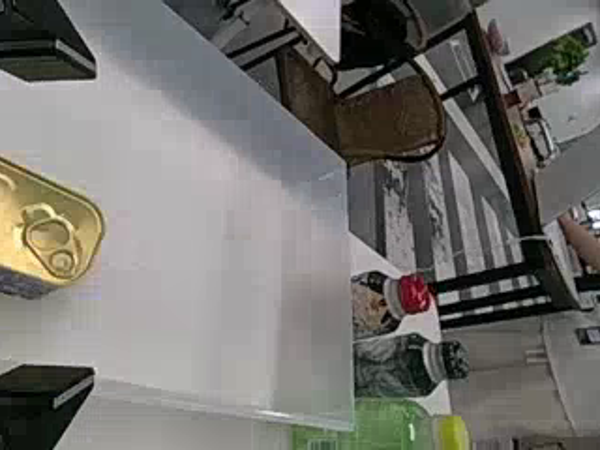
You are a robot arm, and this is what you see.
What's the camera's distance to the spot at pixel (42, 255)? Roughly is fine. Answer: 0.21 m
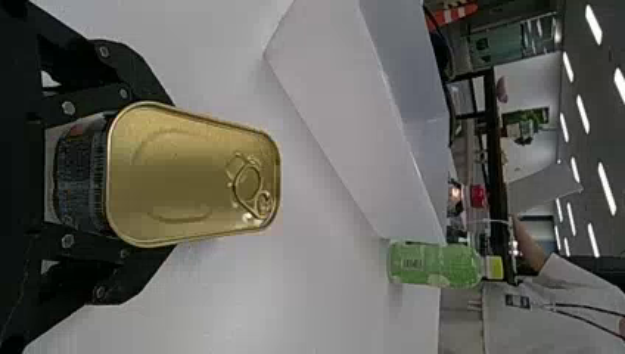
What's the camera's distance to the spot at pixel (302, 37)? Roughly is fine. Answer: 0.25 m
